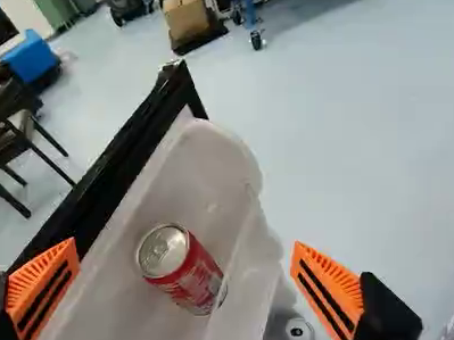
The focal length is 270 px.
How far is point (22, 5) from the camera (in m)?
5.133
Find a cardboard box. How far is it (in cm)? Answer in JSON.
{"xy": [184, 10], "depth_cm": 243.6}
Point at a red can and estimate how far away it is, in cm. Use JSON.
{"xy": [174, 263], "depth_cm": 22.2}
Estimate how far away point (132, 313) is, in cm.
25.5
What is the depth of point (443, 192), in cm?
88.3
